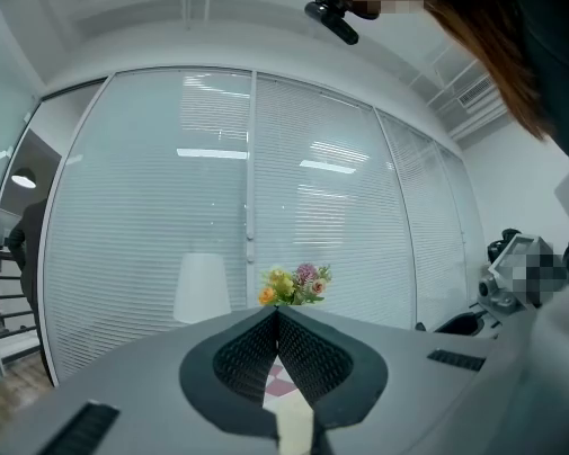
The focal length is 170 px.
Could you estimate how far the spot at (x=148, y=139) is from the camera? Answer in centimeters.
67.0 cm.
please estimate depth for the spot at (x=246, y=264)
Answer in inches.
27.5 in.
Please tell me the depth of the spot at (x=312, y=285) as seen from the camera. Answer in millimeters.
495 mm.
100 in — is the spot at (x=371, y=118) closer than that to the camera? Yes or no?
Yes.
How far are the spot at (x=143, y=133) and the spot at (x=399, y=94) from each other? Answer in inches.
110.9 in.
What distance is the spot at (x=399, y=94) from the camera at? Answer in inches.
66.2 in.
